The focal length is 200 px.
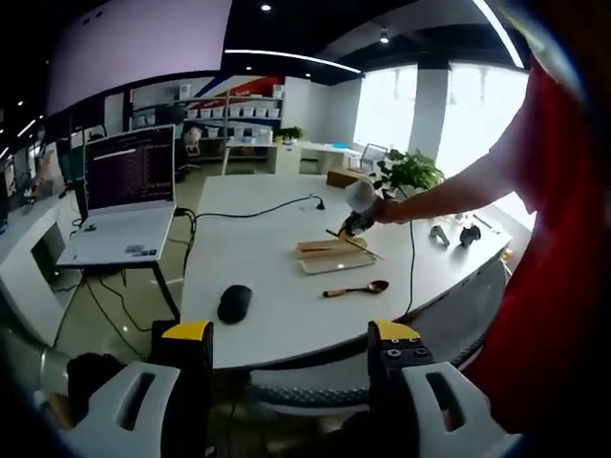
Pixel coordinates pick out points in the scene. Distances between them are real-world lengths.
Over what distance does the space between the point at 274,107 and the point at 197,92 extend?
7.835ft

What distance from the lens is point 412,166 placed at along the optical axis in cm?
105.2

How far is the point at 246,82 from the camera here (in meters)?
4.42

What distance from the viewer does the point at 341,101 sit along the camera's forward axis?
4.45 metres

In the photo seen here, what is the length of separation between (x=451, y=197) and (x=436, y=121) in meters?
2.89

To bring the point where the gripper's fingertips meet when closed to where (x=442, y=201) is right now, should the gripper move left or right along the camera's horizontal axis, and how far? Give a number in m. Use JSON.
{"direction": "right", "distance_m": 0.289}

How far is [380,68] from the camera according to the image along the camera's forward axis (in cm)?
288.3

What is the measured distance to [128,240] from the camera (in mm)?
355

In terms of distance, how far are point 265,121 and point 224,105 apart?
1287mm

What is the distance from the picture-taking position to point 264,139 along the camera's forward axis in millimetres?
3238

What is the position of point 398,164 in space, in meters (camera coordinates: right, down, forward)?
(0.637, -0.425, 1.127)

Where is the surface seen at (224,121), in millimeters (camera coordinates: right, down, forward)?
(-1959, -2901, 4531)

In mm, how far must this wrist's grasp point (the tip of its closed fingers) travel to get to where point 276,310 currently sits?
317

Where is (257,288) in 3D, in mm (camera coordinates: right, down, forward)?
(-99, 137, 462)

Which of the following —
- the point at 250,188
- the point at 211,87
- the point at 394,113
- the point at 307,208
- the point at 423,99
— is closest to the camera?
the point at 307,208

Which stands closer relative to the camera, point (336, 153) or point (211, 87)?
point (336, 153)

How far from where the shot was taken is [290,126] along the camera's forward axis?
16.487 ft

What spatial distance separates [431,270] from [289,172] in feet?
9.58

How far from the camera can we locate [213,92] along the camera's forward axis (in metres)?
4.34

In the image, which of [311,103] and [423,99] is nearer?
[423,99]

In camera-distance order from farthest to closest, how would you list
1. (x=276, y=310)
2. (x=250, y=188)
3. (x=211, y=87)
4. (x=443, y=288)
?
(x=211, y=87) → (x=250, y=188) → (x=443, y=288) → (x=276, y=310)

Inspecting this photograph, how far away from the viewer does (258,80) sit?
14.577 feet

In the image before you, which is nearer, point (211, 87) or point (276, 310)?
point (276, 310)

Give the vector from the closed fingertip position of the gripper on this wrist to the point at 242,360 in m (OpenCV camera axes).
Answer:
(-0.100, 0.182, 0.175)

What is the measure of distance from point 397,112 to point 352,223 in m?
3.57

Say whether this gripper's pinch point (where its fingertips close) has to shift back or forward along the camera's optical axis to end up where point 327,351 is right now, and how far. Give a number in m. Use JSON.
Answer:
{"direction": "forward", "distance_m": 0.217}

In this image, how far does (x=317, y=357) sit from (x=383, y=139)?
393.8 centimetres
